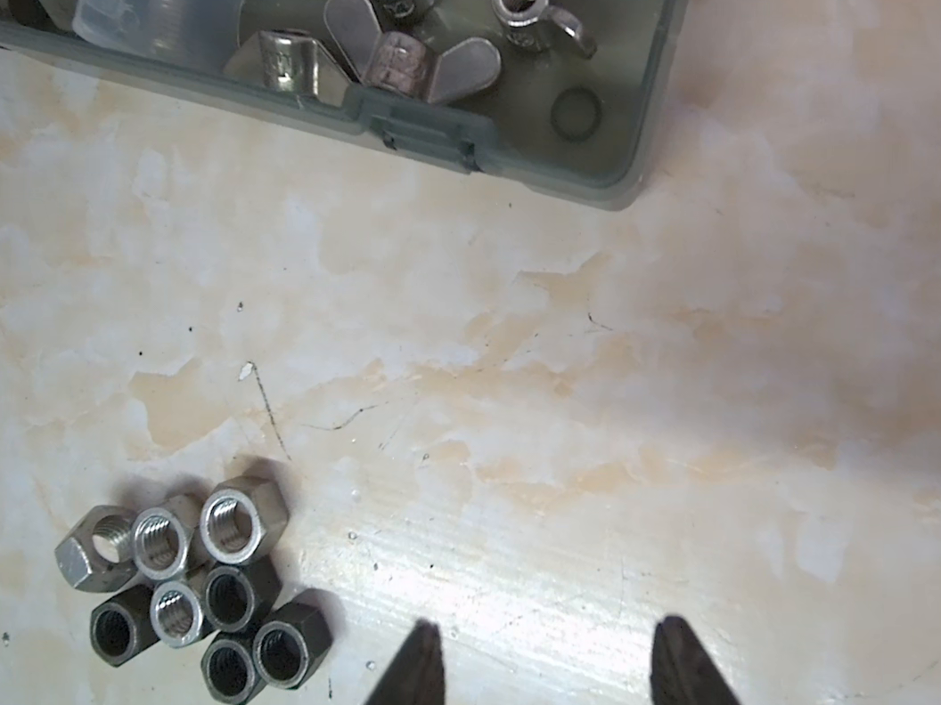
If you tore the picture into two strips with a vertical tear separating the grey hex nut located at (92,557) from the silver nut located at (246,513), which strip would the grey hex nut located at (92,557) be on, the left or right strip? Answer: left
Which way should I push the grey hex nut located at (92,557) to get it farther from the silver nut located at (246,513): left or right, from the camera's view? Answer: left
